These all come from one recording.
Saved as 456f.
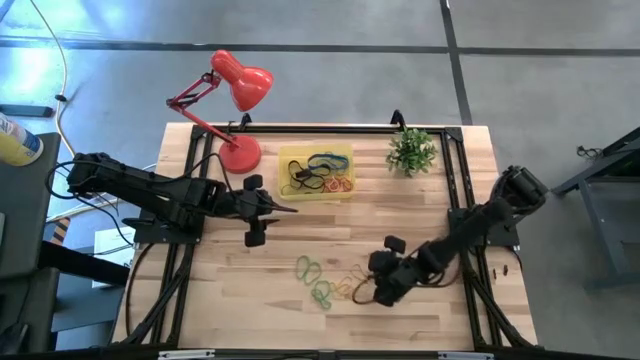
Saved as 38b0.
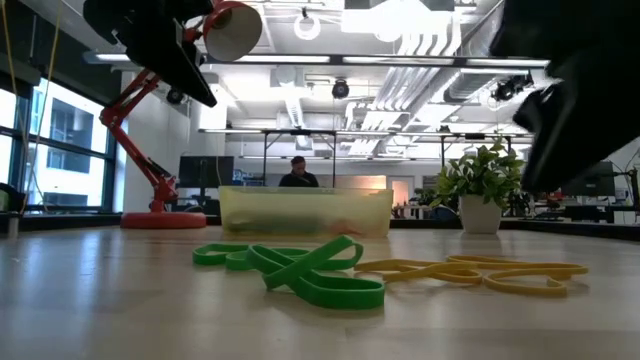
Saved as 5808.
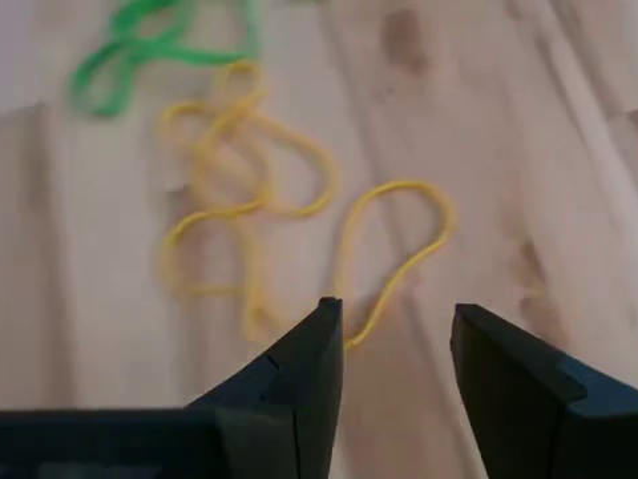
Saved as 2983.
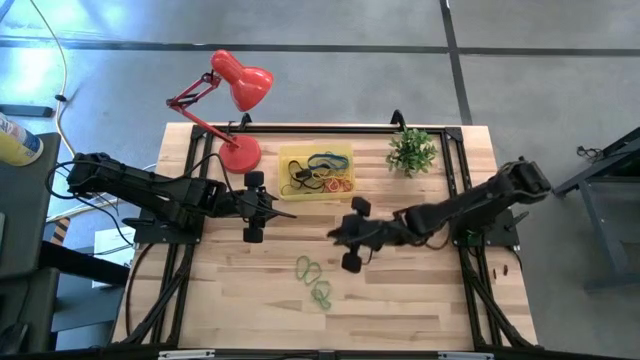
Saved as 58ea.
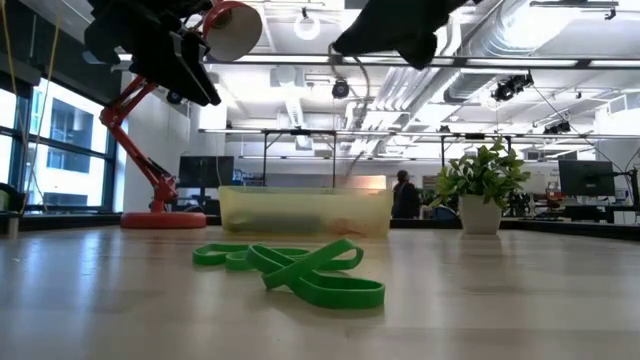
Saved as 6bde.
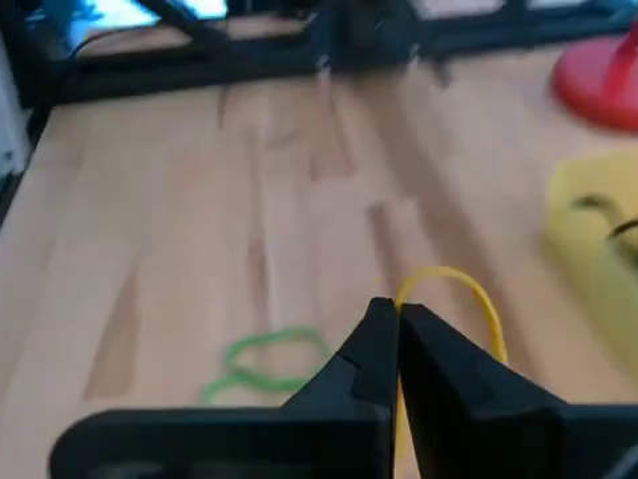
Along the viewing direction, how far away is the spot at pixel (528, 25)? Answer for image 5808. The spot at pixel (528, 25) sits 17.3 centimetres from the camera.
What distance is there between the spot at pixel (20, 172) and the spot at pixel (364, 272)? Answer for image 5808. The direct distance between the spot at pixel (20, 172) and the spot at pixel (364, 272) works out to 14.9 centimetres.
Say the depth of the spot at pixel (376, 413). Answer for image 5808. From where the picture was taken, the spot at pixel (376, 413) is about 14.9 centimetres away.
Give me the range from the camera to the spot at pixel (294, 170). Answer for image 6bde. The spot at pixel (294, 170) lies at roughly 41.0 centimetres from the camera.
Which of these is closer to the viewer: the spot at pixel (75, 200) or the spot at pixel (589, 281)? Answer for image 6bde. From the camera's viewpoint, the closer of the spot at pixel (75, 200) and the spot at pixel (589, 281) is the spot at pixel (589, 281).
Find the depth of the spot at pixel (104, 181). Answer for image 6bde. In camera coordinates, the spot at pixel (104, 181) has a depth of 42.3 centimetres.
